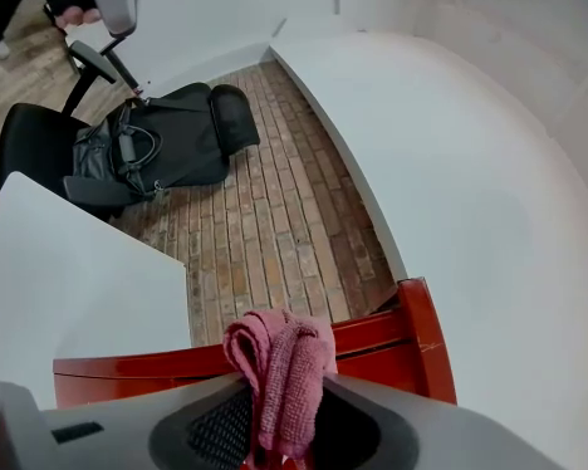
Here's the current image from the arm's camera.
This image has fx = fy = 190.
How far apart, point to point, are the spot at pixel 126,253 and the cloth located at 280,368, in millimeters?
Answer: roughly 560 millimeters
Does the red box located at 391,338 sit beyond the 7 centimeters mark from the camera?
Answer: yes
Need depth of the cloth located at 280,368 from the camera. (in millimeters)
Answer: 74 millimeters from the camera.
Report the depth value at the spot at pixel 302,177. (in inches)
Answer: Somewhere near 31 inches.
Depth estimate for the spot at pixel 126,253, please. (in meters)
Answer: That's 0.41 meters.
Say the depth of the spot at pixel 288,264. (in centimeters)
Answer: It's about 62 centimeters away.
